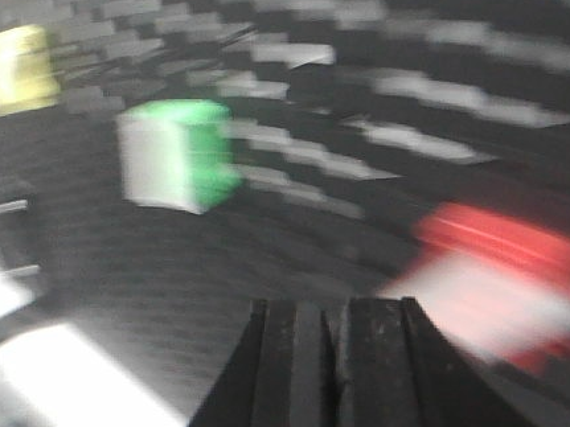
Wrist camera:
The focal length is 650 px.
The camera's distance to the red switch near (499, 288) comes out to 17.1 cm.
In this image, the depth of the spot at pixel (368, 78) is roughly 20.1 cm.
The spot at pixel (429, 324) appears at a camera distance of 10.0 cm.
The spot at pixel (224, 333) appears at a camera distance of 28.9 cm.
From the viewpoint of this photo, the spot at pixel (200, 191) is 25.2 cm away.
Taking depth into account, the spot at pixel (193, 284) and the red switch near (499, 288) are 15.7 cm apart.
